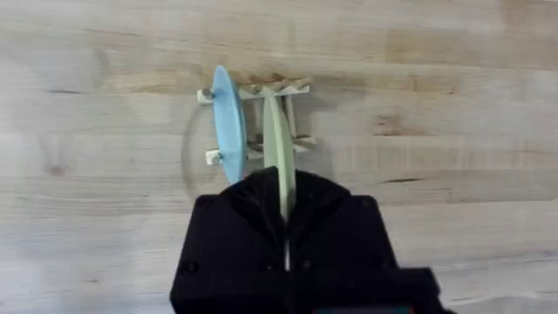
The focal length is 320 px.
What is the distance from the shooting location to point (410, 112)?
16.04 inches

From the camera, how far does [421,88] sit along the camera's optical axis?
1.335 ft

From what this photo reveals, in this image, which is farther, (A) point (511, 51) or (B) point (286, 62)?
(A) point (511, 51)

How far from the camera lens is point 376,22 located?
0.39 metres

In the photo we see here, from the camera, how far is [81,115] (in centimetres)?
34.1

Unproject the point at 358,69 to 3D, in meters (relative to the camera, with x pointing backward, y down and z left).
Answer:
(-0.390, -0.102, -0.093)

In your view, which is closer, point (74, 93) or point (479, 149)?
point (74, 93)

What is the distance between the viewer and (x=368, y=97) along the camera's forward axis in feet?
1.30

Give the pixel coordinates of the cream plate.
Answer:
(279, 149)

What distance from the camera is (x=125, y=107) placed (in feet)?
1.14

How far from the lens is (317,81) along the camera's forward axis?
383mm

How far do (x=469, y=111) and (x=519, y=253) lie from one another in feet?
0.73

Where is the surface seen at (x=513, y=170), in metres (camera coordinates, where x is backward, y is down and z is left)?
(-0.443, 0.025, -0.322)

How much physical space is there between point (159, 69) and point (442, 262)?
438 mm

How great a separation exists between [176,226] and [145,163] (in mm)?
80

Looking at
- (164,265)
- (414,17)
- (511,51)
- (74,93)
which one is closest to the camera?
(74,93)

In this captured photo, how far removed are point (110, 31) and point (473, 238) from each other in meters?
0.52

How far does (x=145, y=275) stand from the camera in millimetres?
368
